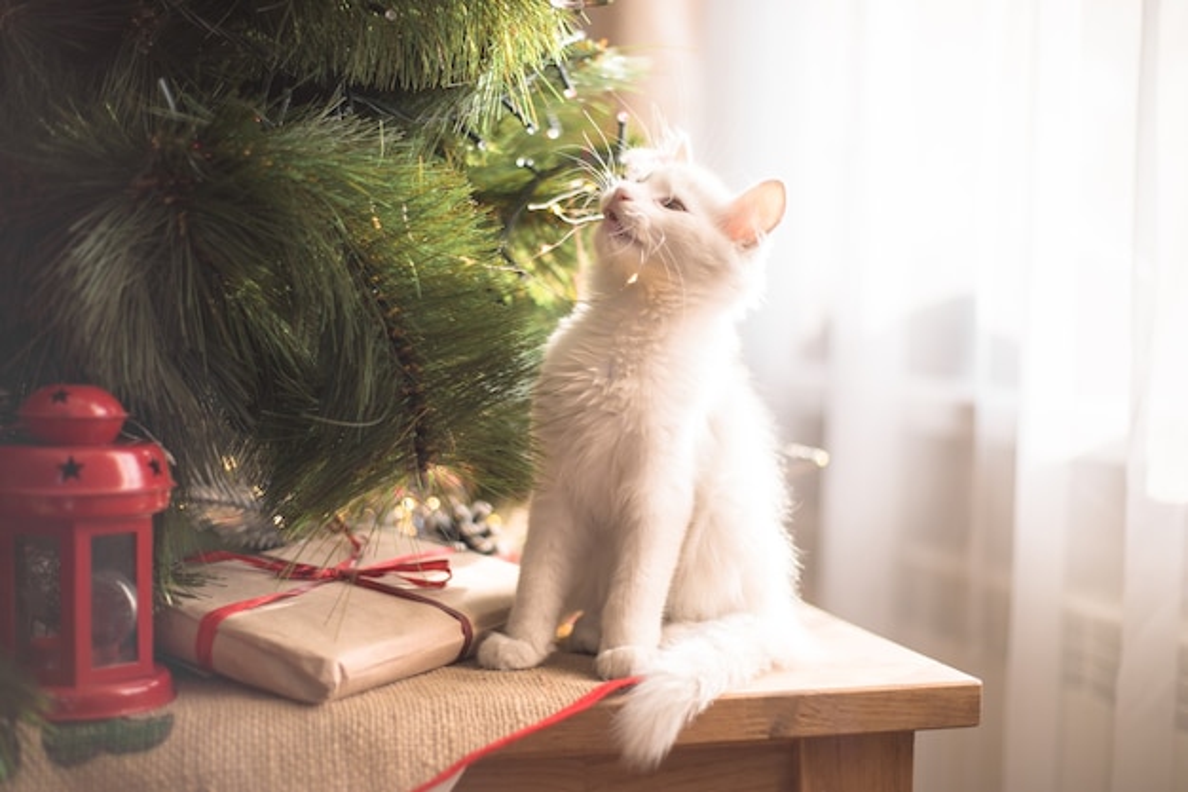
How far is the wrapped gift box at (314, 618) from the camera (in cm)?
81.7
